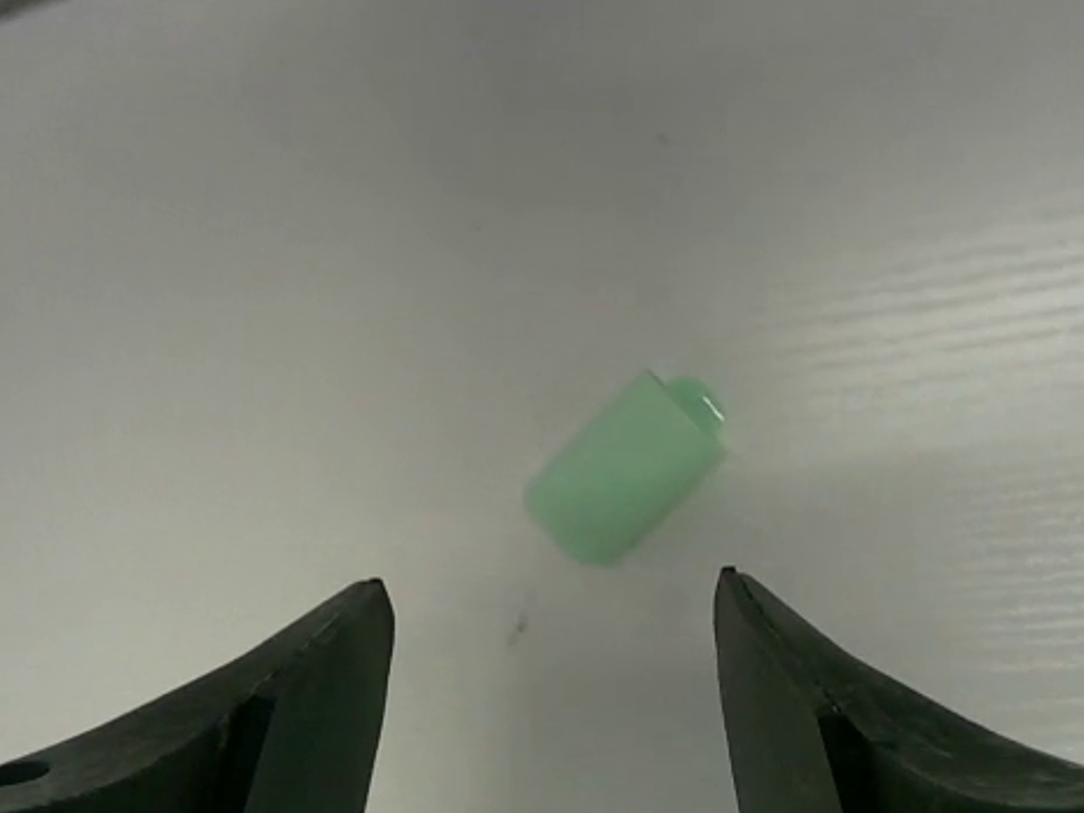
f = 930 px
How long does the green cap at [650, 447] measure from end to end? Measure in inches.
About 1.9 in, I think.

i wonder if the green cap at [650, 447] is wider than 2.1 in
No.

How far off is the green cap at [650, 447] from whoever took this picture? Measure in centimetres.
20.1 cm from the camera.

